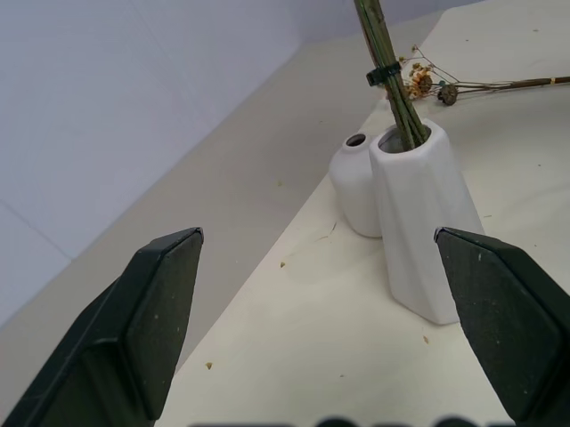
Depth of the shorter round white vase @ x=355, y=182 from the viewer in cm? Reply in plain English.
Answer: Looking through the camera, the shorter round white vase @ x=355, y=182 is about 30.6 centimeters away.
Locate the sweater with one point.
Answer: I can't spot any sweater.
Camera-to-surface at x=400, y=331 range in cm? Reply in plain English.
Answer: The depth of the surface at x=400, y=331 is 25.5 centimeters.
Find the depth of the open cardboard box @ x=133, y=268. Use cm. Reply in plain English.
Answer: I don't see an open cardboard box.
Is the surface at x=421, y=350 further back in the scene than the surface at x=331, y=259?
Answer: No
